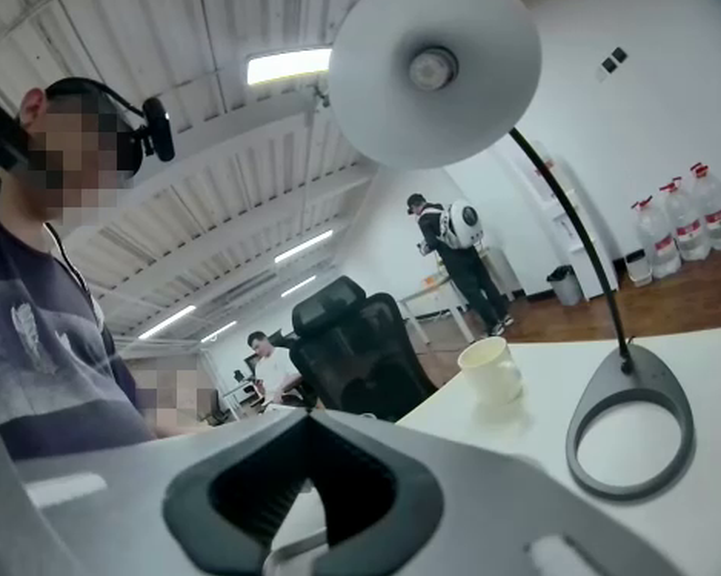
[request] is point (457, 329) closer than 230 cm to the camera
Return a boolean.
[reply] false
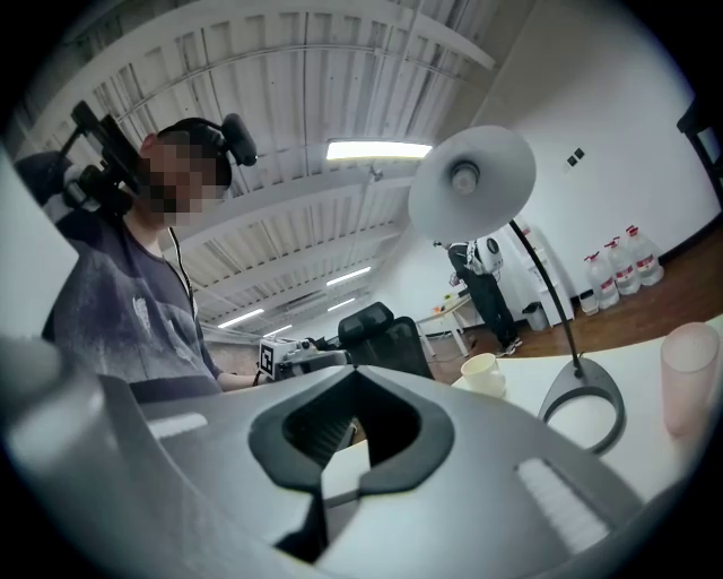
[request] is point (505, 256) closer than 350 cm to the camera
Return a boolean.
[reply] true
